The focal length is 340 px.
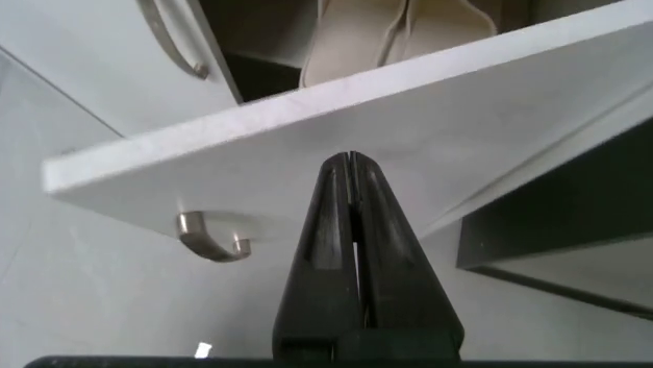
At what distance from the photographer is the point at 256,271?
868 mm

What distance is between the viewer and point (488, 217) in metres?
0.767

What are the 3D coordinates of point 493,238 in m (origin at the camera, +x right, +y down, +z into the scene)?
(0.351, 0.114, 0.713)

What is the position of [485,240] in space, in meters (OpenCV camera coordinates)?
(0.350, 0.124, 0.744)

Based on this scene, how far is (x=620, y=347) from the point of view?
0.855m

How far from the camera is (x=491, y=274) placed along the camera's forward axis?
2.919ft

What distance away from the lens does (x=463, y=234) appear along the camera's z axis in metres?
0.898

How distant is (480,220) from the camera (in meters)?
0.807

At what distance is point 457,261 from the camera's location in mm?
897

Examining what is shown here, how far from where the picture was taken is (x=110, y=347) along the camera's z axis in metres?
0.830
